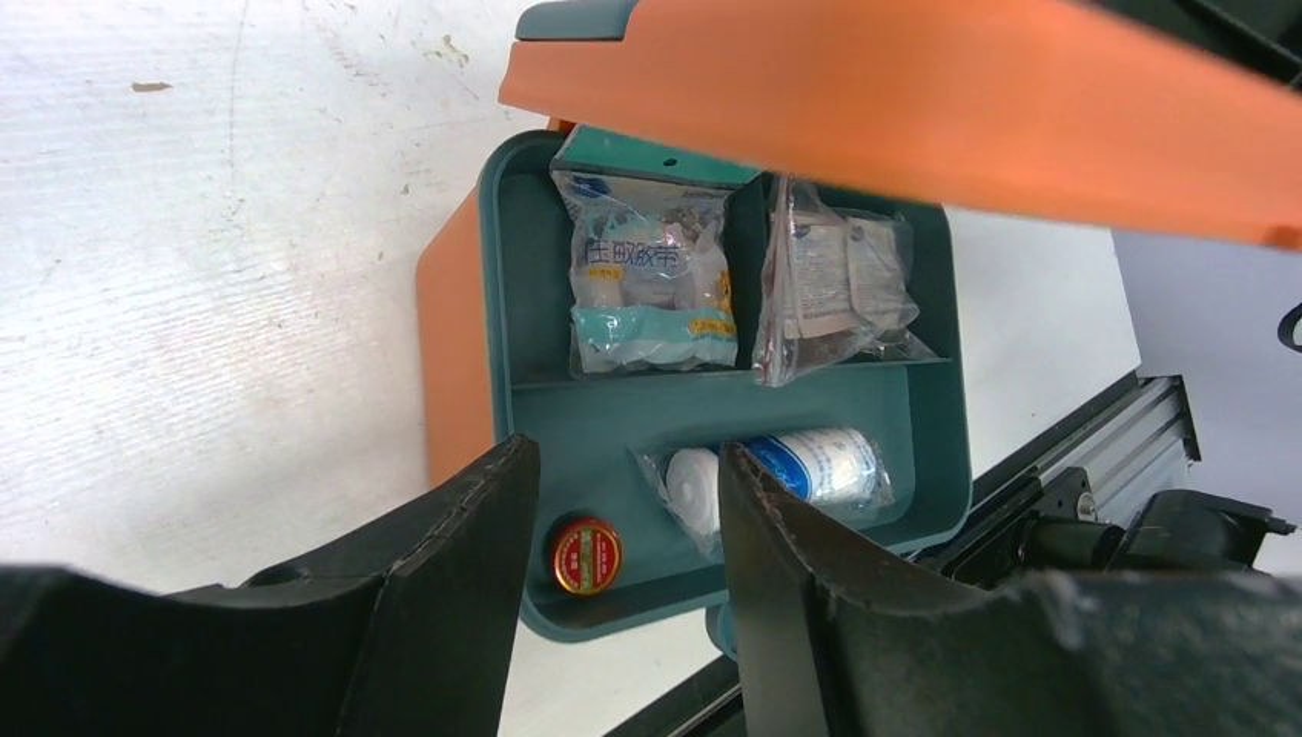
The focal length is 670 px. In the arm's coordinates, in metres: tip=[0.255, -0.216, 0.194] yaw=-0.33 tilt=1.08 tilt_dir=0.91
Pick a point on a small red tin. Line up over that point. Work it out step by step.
Small red tin: at (588, 556)
Going straight down, the gripper lands at: (441, 448)
Offset right in the picture: about 0.027 m
Offset up in the picture: about -0.035 m
Picture right, in the arm's axes = (cos(yaw), sin(yaw)) = (cos(-0.33), sin(-0.33)) = (0.946, -0.324)
Picture up, in the arm's axes = (-sin(yaw), cos(yaw)) = (0.324, 0.946)
Move = offset right * picture right + offset up * picture up = 0.027 * (0.946, -0.324) + (-0.035) * (0.324, 0.946) = (0.014, -0.042) m
Goal = tip + move = (0.255, -0.216) + (0.014, -0.042) = (0.269, -0.258) m
Length of the move = sqrt(0.014^2 + (-0.042)^2) = 0.044 m
Lined up already (within 0.02 m)? 0.044 >= 0.02, so no
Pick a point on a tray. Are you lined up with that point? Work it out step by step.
Tray: at (691, 404)
Going straight down, the gripper lands at: (441, 448)
Offset right in the picture: about 0.069 m
Offset up in the picture: about 0.017 m
Picture right, in the arm's axes = (cos(yaw), sin(yaw)) = (cos(-0.33), sin(-0.33)) = (0.946, -0.324)
Picture up, in the arm's axes = (-sin(yaw), cos(yaw)) = (0.324, 0.946)
Move = offset right * picture right + offset up * picture up = 0.069 * (0.946, -0.324) + 0.017 * (0.324, 0.946) = (0.071, -0.006) m
Goal = tip + move = (0.255, -0.216) + (0.071, -0.006) = (0.326, -0.222) m
Length of the move = sqrt(0.071^2 + (-0.006)^2) = 0.071 m
Lined up (within 0.02 m)? 0.071 >= 0.02, so no
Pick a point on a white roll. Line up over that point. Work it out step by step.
White roll: at (803, 465)
Going straight down, the gripper lands at: (441, 448)
Offset right in the picture: about 0.100 m
Offset up in the picture: about -0.006 m
Picture right, in the arm's axes = (cos(yaw), sin(yaw)) = (cos(-0.33), sin(-0.33)) = (0.946, -0.324)
Picture up, in the arm's axes = (-sin(yaw), cos(yaw)) = (0.324, 0.946)
Move = offset right * picture right + offset up * picture up = 0.100 * (0.946, -0.324) + (-0.006) * (0.324, 0.946) = (0.093, -0.038) m
Goal = tip + move = (0.255, -0.216) + (0.093, -0.038) = (0.348, -0.254) m
Length of the move = sqrt(0.093^2 + (-0.038)^2) = 0.100 m
Lined up already (within 0.02 m)? 0.100 >= 0.02, so no
